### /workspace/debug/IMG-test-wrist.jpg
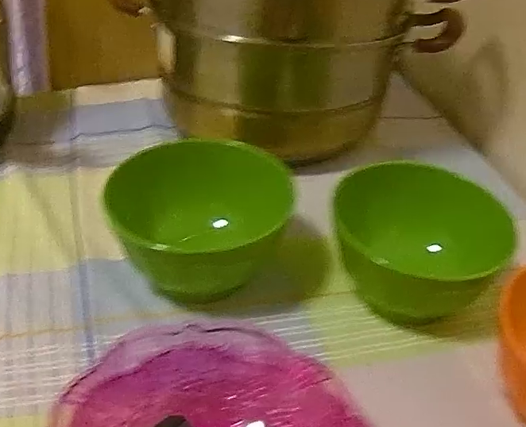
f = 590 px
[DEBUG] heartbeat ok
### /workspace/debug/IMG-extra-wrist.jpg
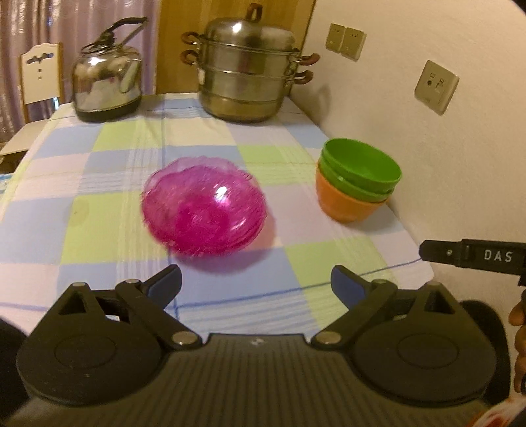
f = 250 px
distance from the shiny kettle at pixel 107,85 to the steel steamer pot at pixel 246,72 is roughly 0.363 meters
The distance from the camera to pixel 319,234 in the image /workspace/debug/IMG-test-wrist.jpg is 0.533 meters.
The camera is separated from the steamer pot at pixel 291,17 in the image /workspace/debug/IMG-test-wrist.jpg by 0.506 meters.
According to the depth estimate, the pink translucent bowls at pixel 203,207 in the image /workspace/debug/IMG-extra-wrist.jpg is 0.383 meters from the camera.
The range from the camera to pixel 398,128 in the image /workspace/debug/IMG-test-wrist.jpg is 0.705 meters.
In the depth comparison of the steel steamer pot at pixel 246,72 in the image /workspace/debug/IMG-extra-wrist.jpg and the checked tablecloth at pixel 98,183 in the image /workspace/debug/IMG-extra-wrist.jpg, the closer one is the checked tablecloth.
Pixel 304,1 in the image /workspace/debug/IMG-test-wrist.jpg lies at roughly 0.499 meters from the camera.
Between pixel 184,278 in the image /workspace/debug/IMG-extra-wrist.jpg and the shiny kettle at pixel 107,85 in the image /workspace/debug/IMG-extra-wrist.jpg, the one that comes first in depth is pixel 184,278 in the image /workspace/debug/IMG-extra-wrist.jpg.
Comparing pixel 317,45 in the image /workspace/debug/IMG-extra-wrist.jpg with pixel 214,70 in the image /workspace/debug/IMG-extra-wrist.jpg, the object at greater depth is pixel 317,45 in the image /workspace/debug/IMG-extra-wrist.jpg.
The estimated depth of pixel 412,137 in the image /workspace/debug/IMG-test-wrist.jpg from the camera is 0.691 meters.
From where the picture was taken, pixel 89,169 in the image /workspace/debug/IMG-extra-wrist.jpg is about 0.417 meters away.
